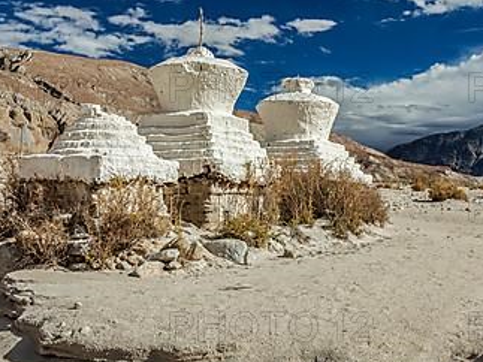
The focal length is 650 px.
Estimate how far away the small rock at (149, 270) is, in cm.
702.0
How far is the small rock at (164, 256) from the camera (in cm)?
744.5
